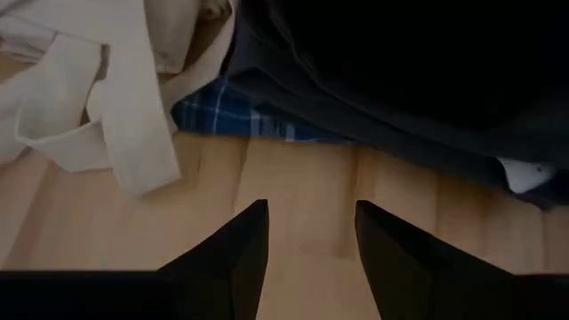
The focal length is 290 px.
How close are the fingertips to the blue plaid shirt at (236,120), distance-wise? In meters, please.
0.107

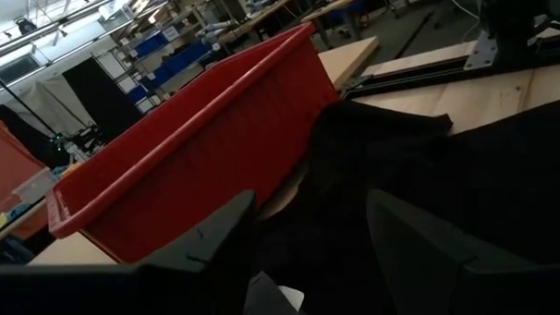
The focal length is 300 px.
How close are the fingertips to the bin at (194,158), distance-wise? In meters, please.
0.382

